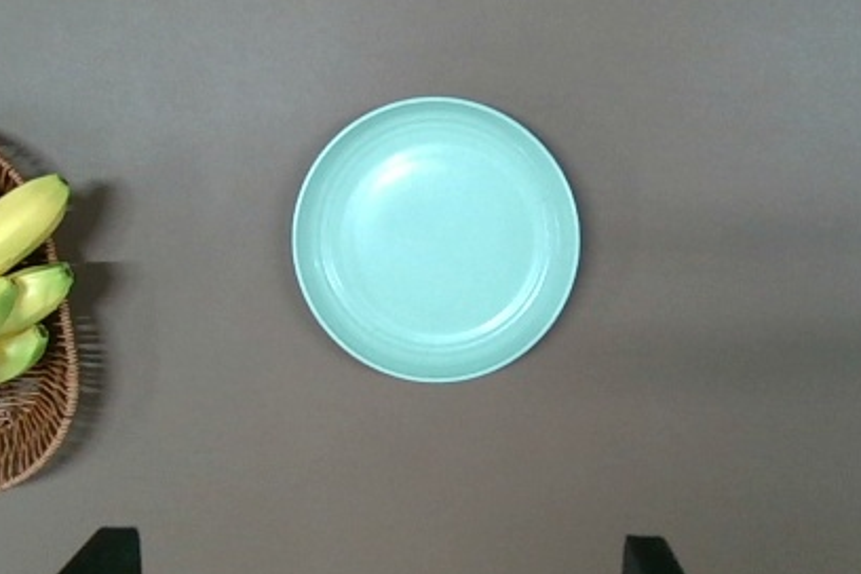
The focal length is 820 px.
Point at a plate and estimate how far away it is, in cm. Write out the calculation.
Position in the image: (435, 220)
Edges: (294, 239), (579, 239)
Apparent size = 579 - 294 = 285 px
Real size ~ 19.8 cm
Distance = focal length * real size / apparent size = 820 * 19.8 / 285 = 57.0 cm
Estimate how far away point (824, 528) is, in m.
0.61
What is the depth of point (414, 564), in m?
0.62
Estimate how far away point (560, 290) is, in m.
0.57
